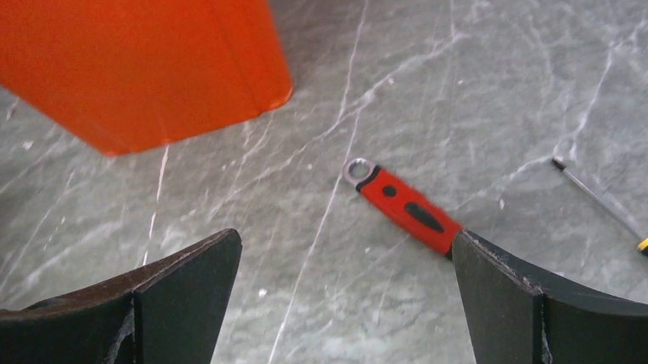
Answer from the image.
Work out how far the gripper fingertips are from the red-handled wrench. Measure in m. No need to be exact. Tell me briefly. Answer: 0.19m in a straight line.
